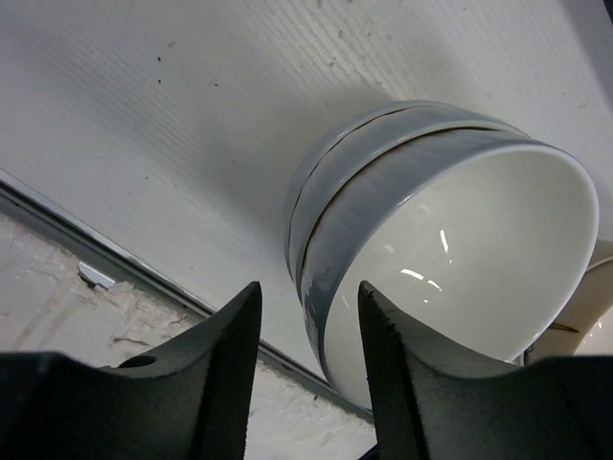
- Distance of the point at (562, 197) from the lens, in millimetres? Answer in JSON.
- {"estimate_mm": 140}
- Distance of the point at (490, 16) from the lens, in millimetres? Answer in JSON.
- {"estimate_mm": 208}
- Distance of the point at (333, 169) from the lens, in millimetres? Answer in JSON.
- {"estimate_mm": 137}
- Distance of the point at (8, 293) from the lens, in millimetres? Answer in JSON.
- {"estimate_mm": 214}
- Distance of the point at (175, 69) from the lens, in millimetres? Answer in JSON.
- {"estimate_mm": 189}
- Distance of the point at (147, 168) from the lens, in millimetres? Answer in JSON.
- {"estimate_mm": 206}
